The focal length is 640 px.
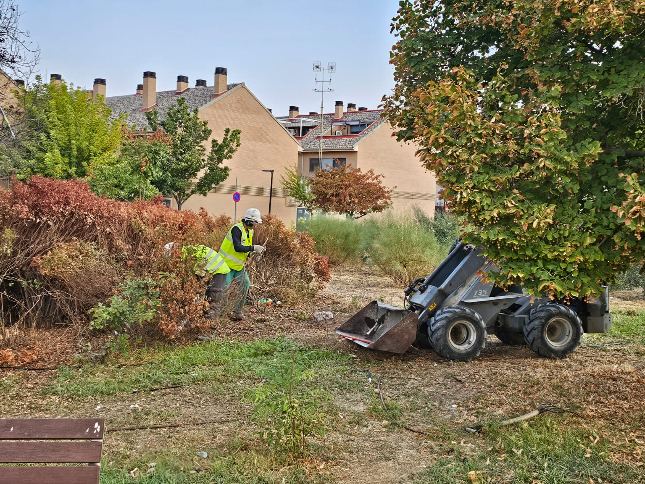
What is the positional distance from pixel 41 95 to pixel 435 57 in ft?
51.2

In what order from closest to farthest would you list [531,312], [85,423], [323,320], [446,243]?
1. [85,423]
2. [531,312]
3. [323,320]
4. [446,243]

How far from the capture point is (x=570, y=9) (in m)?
4.60

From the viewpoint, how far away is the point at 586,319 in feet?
27.2

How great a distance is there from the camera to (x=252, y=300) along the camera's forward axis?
10602 millimetres

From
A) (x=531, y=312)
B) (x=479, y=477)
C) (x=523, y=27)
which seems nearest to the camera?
(x=479, y=477)

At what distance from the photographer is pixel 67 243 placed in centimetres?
799

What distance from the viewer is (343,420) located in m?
5.52

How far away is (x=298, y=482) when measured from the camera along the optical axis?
14.0ft

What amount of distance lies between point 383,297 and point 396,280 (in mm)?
2754

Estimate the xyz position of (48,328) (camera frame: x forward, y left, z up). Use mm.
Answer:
(8195, 3534, -1114)

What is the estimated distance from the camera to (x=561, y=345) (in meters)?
7.88

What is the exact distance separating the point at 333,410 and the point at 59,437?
3.11m

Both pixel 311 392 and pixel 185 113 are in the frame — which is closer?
pixel 311 392

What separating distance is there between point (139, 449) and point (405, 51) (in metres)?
5.55

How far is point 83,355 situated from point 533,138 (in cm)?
548

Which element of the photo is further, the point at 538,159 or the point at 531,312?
the point at 531,312

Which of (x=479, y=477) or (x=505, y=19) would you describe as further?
(x=505, y=19)

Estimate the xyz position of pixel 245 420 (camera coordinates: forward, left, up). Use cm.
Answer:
(542, 65, -152)

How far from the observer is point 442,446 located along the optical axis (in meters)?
5.00

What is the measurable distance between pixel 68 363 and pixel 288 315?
396cm

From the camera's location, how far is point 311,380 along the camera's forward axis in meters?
6.61

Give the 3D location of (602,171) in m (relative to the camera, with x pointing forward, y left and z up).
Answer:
(4.89, -2.15, 0.54)
